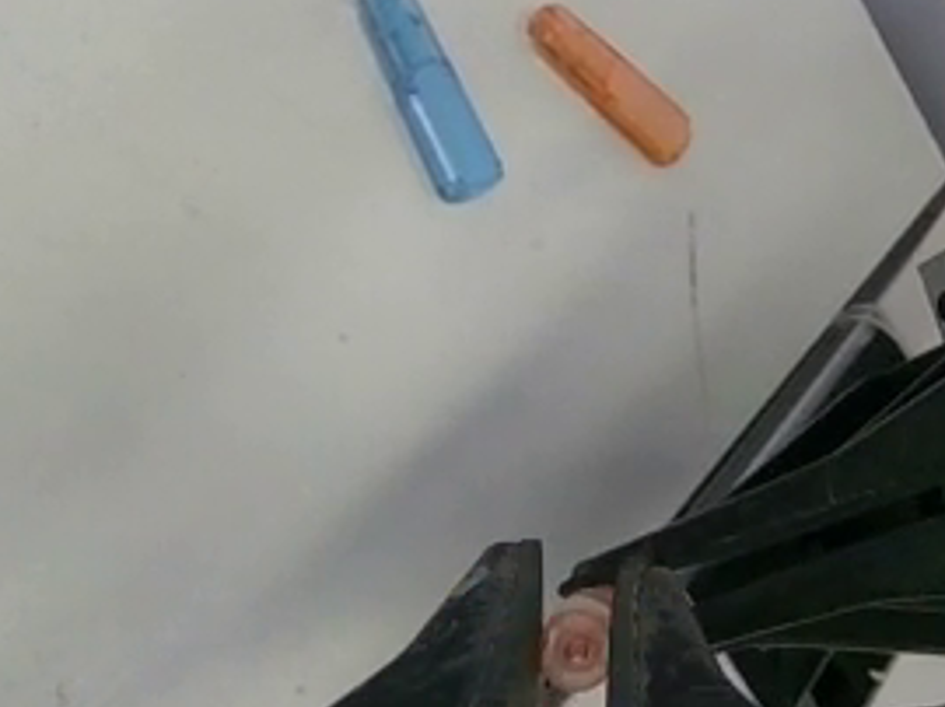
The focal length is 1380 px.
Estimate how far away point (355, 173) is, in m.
0.473
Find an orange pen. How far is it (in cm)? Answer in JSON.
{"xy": [607, 78], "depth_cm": 55.7}
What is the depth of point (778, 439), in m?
0.603
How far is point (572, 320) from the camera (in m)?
0.531
